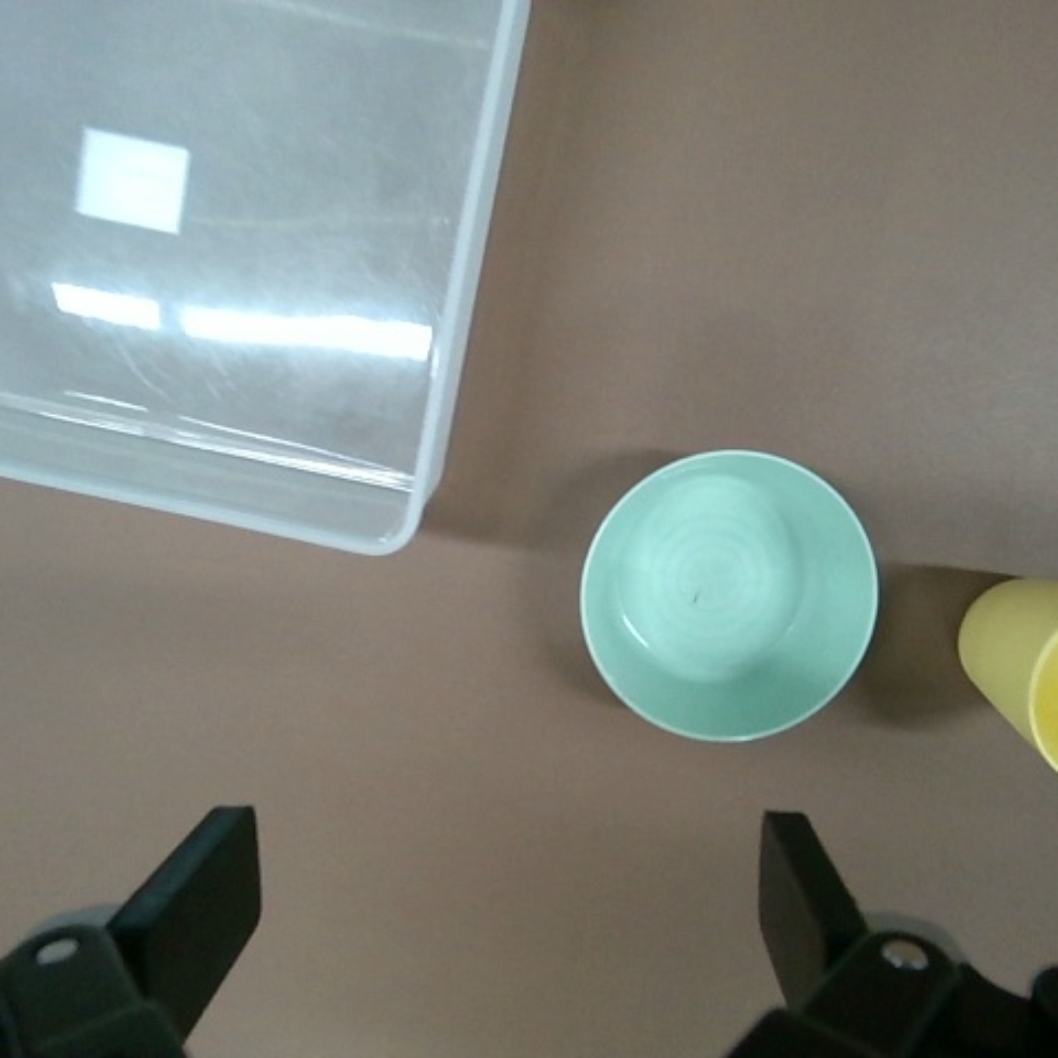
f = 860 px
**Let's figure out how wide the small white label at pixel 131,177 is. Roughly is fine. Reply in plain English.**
Just about 0.05m.

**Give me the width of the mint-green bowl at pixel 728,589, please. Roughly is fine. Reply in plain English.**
0.12m or so.

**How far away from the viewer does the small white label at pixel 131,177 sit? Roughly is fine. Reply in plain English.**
About 0.36m from the camera.

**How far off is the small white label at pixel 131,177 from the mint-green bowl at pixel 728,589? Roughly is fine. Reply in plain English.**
Just about 0.31m.

